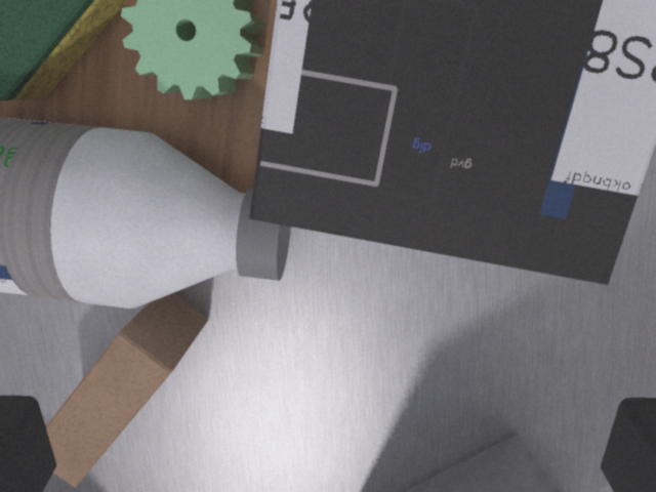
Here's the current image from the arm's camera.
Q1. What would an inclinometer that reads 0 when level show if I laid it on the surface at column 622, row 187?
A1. around 0°

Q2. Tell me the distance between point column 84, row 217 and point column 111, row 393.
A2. around 6.8 centimeters

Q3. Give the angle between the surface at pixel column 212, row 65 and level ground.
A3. around 0°

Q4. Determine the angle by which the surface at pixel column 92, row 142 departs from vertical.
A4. around 25°

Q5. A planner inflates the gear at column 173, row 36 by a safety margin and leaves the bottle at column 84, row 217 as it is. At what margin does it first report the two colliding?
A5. around 1.4 centimeters

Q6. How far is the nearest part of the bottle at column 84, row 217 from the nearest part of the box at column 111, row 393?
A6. around 0.6 centimeters

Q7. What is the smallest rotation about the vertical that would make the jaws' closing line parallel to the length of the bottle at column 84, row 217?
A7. around 5°

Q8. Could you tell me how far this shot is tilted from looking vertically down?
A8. around 17°

